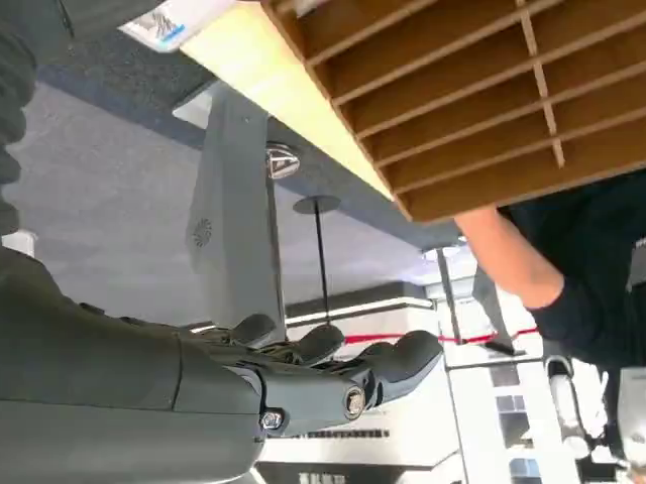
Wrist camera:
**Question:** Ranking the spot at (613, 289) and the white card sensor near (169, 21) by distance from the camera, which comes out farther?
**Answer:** The spot at (613, 289)

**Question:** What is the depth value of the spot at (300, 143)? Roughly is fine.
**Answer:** 1.99 meters

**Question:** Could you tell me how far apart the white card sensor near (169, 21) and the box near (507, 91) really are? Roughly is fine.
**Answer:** 0.19 meters

